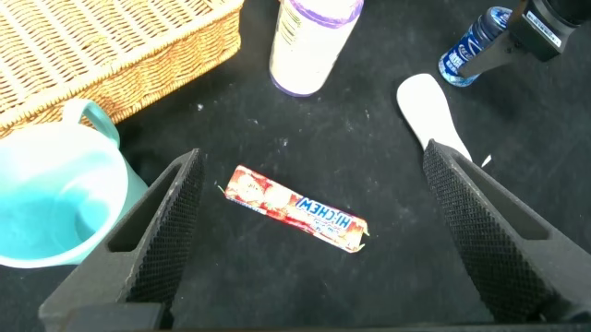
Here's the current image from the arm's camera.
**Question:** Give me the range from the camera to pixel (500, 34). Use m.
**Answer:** About 0.293 meters

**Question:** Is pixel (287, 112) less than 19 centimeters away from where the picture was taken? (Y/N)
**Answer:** N

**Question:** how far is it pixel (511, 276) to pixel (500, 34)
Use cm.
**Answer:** About 31.0 centimeters

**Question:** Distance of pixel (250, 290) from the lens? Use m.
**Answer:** About 0.244 meters

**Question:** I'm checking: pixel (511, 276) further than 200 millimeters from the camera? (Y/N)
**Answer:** N

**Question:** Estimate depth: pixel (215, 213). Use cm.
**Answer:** About 26.1 centimeters

